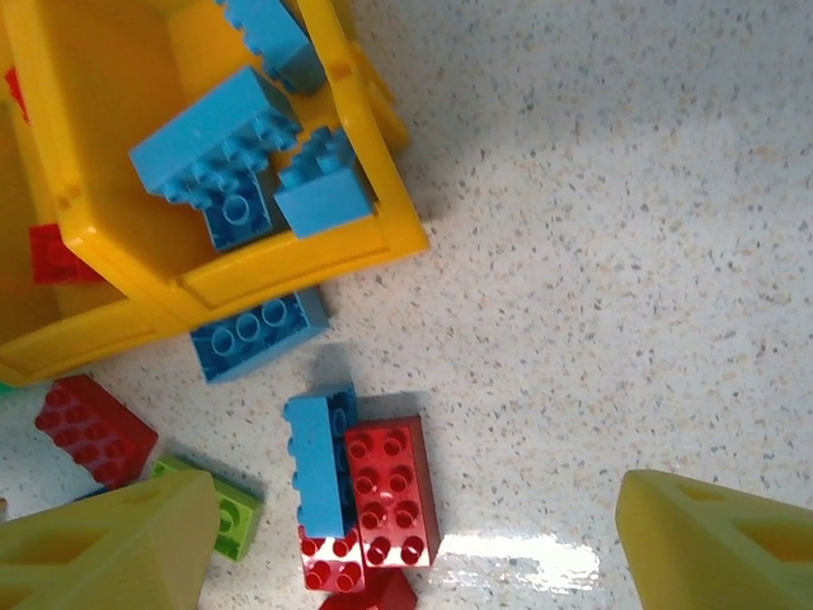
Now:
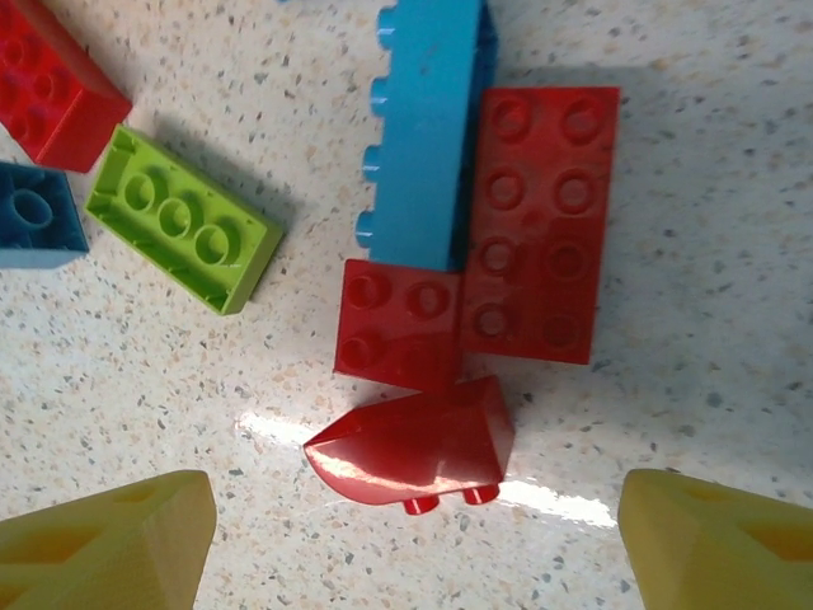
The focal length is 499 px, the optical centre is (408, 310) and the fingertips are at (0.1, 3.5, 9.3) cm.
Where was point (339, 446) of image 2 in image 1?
out of view
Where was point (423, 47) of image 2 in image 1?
[306, 430]
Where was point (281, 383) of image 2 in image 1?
[281, 589]
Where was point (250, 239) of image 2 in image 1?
[244, 512]
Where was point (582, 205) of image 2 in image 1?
[405, 484]
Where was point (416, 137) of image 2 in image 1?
[313, 475]
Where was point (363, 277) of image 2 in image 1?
[307, 540]
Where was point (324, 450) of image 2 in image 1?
out of view
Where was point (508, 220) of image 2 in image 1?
[371, 498]
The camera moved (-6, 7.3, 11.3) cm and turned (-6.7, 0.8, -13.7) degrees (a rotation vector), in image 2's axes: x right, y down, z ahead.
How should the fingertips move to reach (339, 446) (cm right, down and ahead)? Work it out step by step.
In image 1: out of view, so can't triangulate
Depth by eye ≈ 12.3 cm
Right of the camera = (x − centre x) × depth ÷ focal length = (339 − 408) × 12.3 ÷ 499 = -1.7 cm
Down from the camera = (y − centre y) × depth ÷ focal length = (446 − 310) × 12.3 ÷ 499 = 3.4 cm
From the fingertips = (right, down, depth) − fingertips = (-1.7, 3.4, 12.3) − (0.1, 3.5, 9.3) = (-1.8, -0.1, 3.0) cm
Would the fingertips close on that exact spot? no
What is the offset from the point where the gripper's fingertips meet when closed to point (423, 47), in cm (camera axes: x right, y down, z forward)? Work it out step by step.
In image 1: (306, 430)
Lens distortion: small
With the camera's turn undone = (306, 430) rotated by (6.7, -0.8, 13.7) degrees = (282, 343)
Disparity in y = 343 − 47 = 296 px
Pixels from centre = 343 − 310 = 33 px
Depth = (focal length × move down − pixels from centre × move ahead) ÷ disparity = (499 × 7.3 − 33 × 11.3) ÷ 296 = (3642.7 − 372.9) ÷ 296 = 3269.8 ÷ 296 = 11.0 cm
Right of the camera = (x − centre x) × depth ÷ focal length = (423 − 408) × 11.0 ÷ 499 = 0.3 cm
Down from the camera = (y − centre y) × depth ÷ focal length = (47 − 310) × 11.0 ÷ 499 = -5.8 cm
From the fingertips = (right, down, depth) − fingertips = (0.3, -5.8, 11.0) − (0.1, 3.5, 9.3) = (0.2, -9.3, 1.7) cm
Would the fingertips close on that exact spot? no
